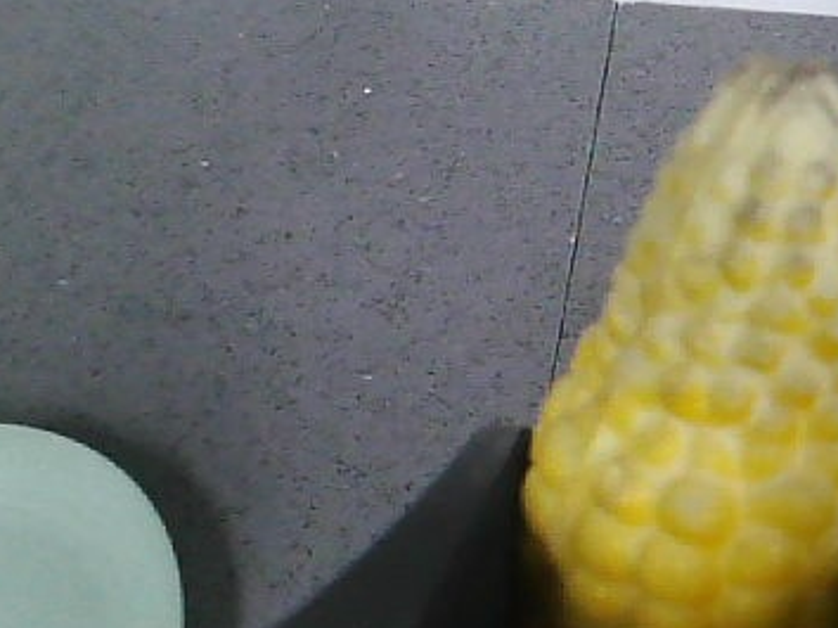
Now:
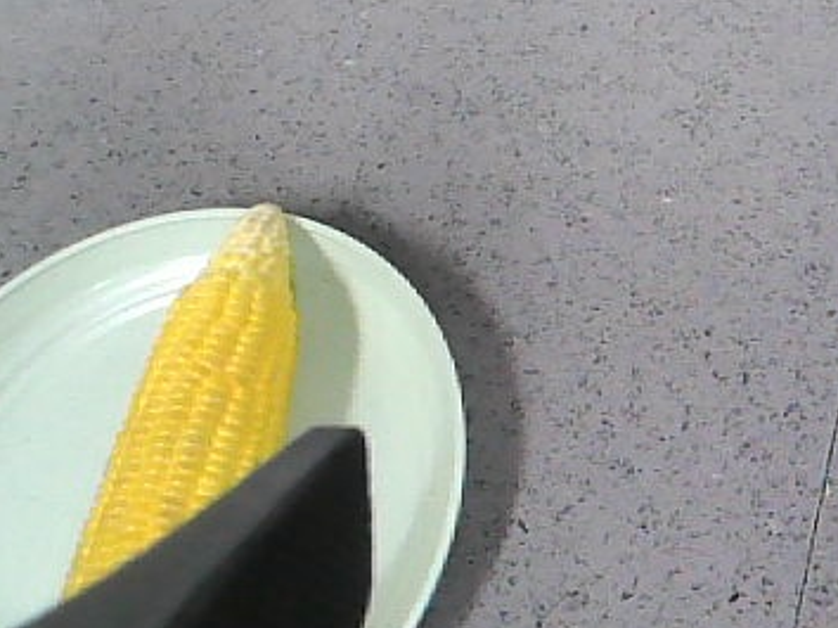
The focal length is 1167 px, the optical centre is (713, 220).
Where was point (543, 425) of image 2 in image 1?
[258, 588]
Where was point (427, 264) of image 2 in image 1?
[142, 456]
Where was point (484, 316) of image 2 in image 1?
[198, 497]
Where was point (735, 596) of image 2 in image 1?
out of view
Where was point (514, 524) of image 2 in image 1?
out of view
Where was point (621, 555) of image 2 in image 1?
out of view
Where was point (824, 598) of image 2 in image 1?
out of view
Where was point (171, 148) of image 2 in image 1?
out of view
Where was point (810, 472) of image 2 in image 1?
hidden
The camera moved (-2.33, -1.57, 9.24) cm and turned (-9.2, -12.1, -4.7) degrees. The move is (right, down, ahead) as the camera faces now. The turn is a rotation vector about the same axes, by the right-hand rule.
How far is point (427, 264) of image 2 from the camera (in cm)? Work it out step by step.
Match in image 1: (142, 456)
Lens distortion: small
Corrected for the turn = (142, 456) rotated by (9.2, 12.1, 4.7) degrees = (421, 221)
Shift in y = 221 − 264 = -43 px
Pixels from centre = 221 − 220 = 1 px
Depth = (focal length × move down − pixels from centre × move ahead) ÷ shift = (1167 × (-1.57) − 1 × 9.24) ÷ (-43) = (-1832.19 − 9.24) ÷ (-43) = -1841.43 ÷ (-43) = 42.8 cm
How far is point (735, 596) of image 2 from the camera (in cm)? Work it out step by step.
Match in image 1: out of view, so can't triangulate
Depth ≈ 35.3 cm
